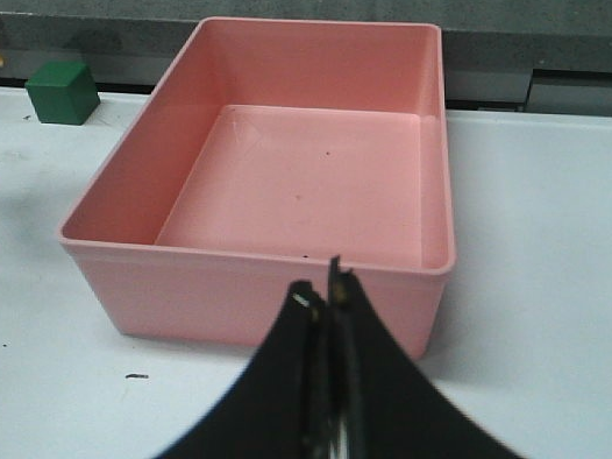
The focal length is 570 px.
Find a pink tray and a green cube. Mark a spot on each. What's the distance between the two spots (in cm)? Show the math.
Pink tray: pixel (284, 149), depth ≈ 57.1 cm
Green cube: pixel (61, 89), depth ≈ 59.1 cm
Gap in the image plane ≈ 23.8 cm
Depth gap = 59.1 - 57.1 = 2.0 cm
Straight-line distance = √(gap in the image plane² + depth gap²) = √(23.8² + 2.0²) = 23.9 cm
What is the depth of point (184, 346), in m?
0.41
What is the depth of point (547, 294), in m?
0.43
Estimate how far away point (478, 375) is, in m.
0.38
